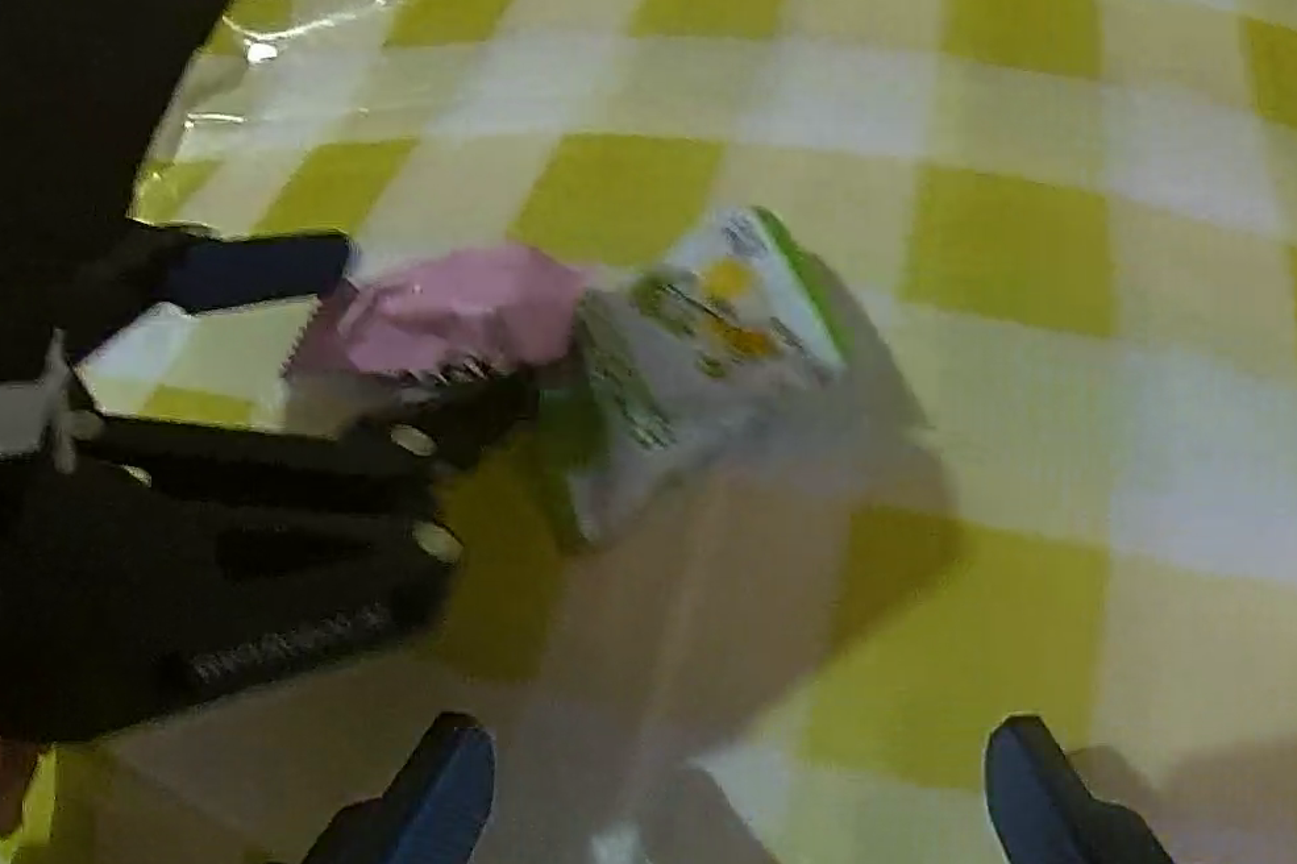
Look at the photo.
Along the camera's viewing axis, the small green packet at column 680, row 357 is 16.4 centimeters out.
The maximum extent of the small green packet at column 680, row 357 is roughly 7.2 centimeters.
